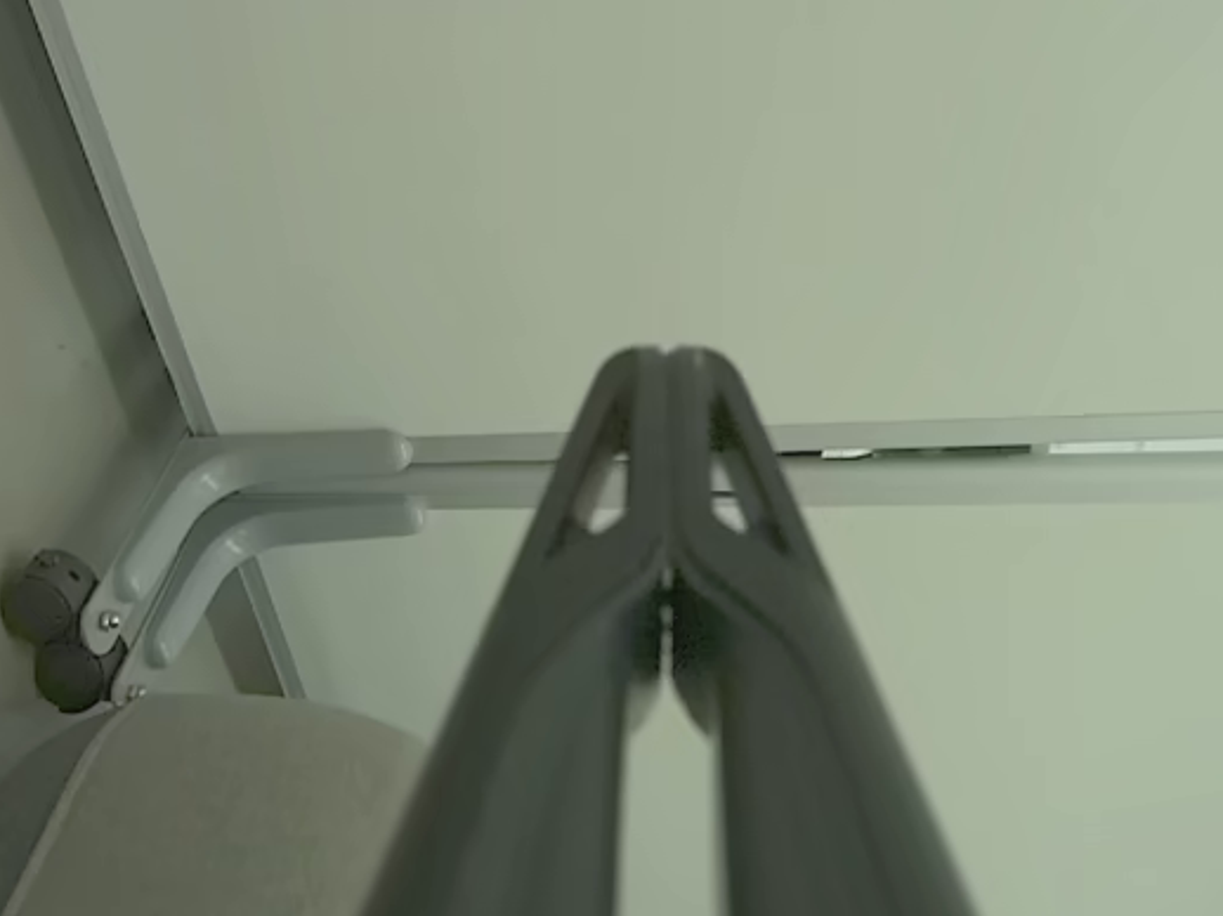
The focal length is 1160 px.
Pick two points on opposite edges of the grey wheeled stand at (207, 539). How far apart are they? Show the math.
Physical span ≈ 29.0 cm
Edge pixels: (27, 641), (393, 435)
Span in the image = √((393 − 27)² + (641 − 435)²) = 420 px
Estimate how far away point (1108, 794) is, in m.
1.11
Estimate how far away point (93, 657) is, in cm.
78.6
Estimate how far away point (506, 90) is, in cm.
74.6
